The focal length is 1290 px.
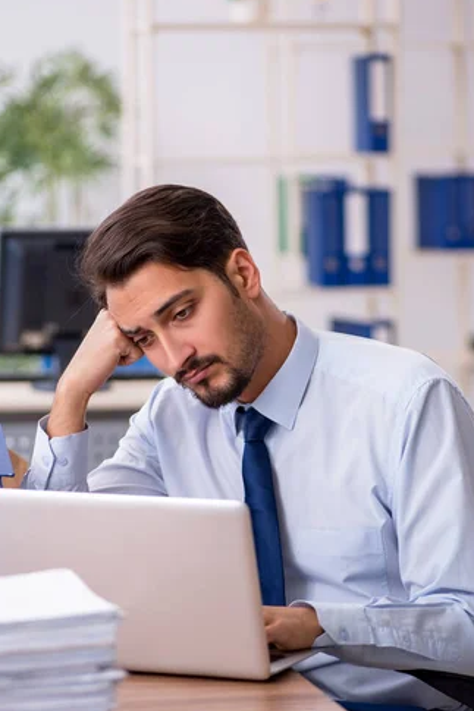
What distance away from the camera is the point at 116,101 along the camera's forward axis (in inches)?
245

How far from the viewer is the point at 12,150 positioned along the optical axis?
6176mm

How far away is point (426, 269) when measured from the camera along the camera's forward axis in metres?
6.94

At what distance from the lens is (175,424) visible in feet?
6.25

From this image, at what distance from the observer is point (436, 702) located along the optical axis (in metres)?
1.62

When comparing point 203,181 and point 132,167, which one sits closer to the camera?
point 132,167

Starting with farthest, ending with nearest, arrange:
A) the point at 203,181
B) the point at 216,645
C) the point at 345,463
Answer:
the point at 203,181
the point at 345,463
the point at 216,645

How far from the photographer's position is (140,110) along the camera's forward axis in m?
6.39

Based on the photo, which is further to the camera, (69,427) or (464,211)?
(464,211)

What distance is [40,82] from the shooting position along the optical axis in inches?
245

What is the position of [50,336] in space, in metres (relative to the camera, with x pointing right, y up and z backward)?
(-0.61, 0.06, -4.17)

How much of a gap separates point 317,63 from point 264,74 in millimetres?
315

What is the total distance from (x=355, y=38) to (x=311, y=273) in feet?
6.59

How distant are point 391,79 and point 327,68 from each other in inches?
64.6

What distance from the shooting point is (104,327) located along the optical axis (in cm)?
199

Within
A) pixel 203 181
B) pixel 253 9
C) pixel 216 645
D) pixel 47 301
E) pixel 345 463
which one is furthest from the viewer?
pixel 203 181

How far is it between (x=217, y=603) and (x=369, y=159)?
4.38m

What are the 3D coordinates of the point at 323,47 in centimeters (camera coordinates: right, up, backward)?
(45, 159, -664)

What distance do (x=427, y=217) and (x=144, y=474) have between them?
3.93 metres

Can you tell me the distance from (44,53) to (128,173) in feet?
4.50

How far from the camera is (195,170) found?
672cm

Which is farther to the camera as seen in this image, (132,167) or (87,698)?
(132,167)

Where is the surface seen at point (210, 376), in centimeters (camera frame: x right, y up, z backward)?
(-4, -3, -173)
